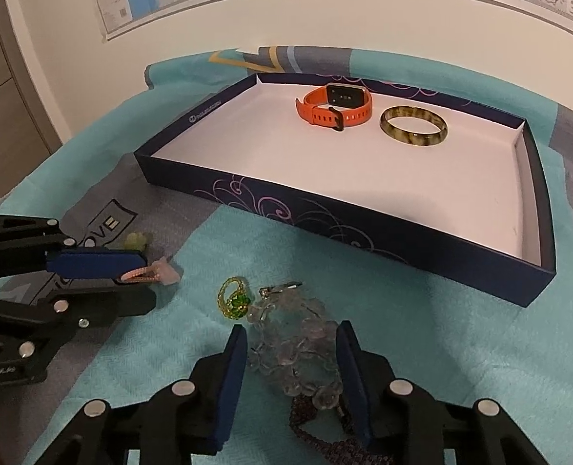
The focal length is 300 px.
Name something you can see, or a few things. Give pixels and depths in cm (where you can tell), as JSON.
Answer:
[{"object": "purple bead bracelet", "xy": [352, 453]}, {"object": "amber bangle", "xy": [414, 131]}, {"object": "small pink ring", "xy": [156, 274]}, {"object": "navy tray", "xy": [337, 224], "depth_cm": 15.7}, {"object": "yellow-green bead ring", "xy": [235, 300]}, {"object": "clear bead bracelet", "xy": [288, 351]}]

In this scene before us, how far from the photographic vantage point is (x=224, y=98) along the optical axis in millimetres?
296

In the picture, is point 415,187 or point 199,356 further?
point 415,187

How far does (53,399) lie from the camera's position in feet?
0.378

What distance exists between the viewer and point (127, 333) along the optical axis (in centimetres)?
14.4

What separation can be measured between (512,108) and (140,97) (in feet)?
1.879

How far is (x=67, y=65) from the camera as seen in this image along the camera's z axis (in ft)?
2.322

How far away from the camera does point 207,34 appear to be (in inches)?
16.34

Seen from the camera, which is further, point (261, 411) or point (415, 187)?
point (415, 187)

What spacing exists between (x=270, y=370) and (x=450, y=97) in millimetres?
269

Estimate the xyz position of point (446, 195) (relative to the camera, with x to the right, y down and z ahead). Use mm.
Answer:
(108, -27, 181)

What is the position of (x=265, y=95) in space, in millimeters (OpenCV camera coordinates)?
(-25, -163, 330)

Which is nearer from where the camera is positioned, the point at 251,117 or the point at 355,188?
the point at 355,188

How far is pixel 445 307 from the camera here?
129 mm

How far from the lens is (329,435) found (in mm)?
98

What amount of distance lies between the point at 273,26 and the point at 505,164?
1.140ft

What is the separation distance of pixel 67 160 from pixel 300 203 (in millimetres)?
383

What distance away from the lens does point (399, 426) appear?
2.33 inches
